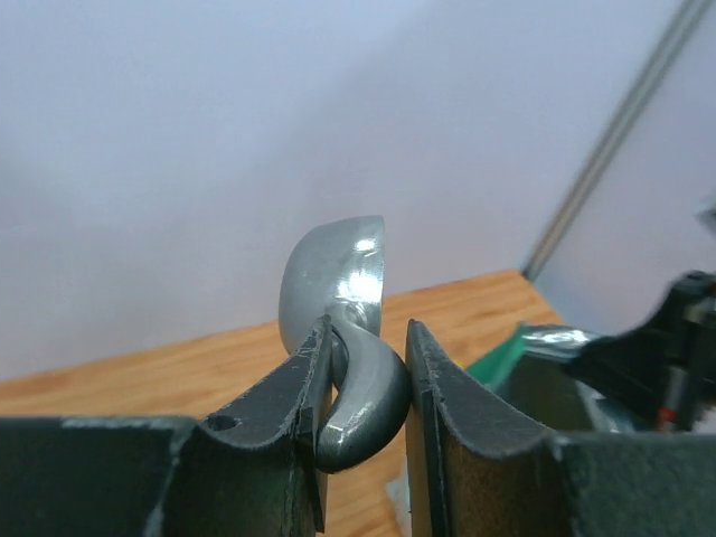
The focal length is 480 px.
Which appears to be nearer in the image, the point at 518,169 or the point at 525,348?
the point at 525,348

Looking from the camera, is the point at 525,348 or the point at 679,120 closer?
the point at 525,348

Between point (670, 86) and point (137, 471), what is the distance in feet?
2.94

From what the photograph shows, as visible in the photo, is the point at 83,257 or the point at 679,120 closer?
the point at 83,257

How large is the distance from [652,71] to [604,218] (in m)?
0.25

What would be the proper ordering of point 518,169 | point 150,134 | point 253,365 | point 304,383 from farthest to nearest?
1. point 518,169
2. point 253,365
3. point 150,134
4. point 304,383

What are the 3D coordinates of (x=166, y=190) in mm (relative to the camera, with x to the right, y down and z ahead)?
(-210, -85, 538)

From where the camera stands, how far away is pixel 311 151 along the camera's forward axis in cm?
58.5

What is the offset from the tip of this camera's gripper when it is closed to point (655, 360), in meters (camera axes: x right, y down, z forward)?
(0.192, 0.042, 0.160)

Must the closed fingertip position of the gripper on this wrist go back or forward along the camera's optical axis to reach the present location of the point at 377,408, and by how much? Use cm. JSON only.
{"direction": "back", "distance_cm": 4.3}

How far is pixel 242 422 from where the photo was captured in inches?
2.93

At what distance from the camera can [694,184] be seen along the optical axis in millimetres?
713

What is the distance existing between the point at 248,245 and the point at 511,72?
417 millimetres

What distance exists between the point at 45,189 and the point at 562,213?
0.82 meters

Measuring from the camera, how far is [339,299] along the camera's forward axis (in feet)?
0.57

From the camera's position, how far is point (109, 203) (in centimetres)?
52.0

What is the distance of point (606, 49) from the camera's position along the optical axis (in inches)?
26.63

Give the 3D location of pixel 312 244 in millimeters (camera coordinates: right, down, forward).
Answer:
(-18, -10, 196)

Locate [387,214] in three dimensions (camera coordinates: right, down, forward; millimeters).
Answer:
(45, -81, 720)

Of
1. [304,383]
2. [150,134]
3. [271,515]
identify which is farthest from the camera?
[150,134]

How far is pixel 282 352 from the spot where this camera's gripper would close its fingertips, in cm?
60.9

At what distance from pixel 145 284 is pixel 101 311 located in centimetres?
6.5

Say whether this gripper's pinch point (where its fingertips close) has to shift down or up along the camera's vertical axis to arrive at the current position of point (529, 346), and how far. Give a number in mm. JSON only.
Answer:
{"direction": "down", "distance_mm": 38}

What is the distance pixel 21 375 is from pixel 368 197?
507mm

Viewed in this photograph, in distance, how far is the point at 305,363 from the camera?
10.5 cm

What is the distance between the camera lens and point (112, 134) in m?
0.47

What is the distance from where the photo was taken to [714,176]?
686 mm
